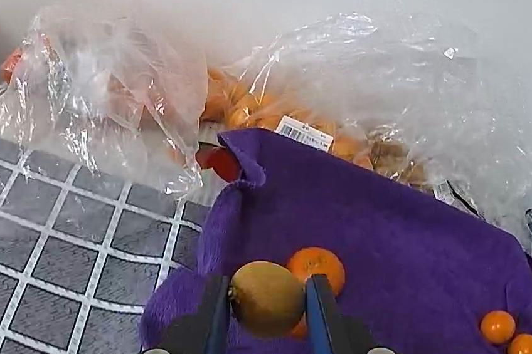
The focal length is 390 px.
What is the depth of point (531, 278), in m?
0.34
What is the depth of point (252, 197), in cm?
28.5
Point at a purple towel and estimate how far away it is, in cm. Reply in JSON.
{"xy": [427, 267], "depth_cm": 33.7}
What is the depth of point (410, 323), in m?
0.28
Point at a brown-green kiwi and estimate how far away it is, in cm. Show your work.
Pixel: (266, 293)
Edge pixels: (237, 270), (293, 326)
Size in the image = sqrt((293 - 237)**2 + (326 - 270)**2) = 79 px
Real size ~ 2.4 cm
Depth = focal length * real size / size in the image = 390 * 2.4 / 79 = 11.8 cm
